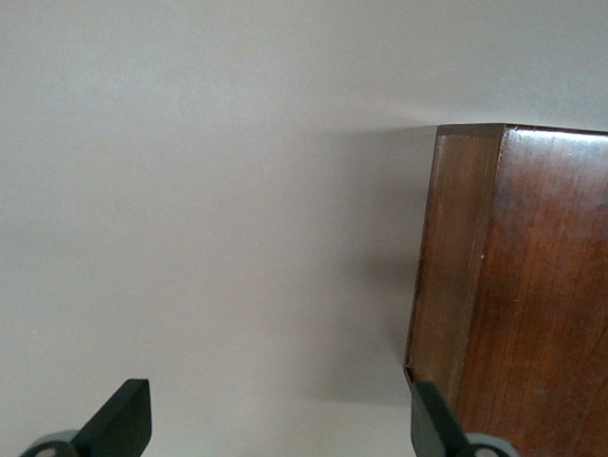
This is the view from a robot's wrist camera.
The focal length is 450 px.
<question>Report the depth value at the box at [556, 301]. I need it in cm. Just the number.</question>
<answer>39.2</answer>
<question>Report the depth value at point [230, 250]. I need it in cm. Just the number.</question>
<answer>61.2</answer>
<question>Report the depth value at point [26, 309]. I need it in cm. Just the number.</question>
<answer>63.9</answer>
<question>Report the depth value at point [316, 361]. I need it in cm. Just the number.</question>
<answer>64.3</answer>
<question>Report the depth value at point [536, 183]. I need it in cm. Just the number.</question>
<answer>37.1</answer>
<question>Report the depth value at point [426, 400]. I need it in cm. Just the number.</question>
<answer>13.4</answer>
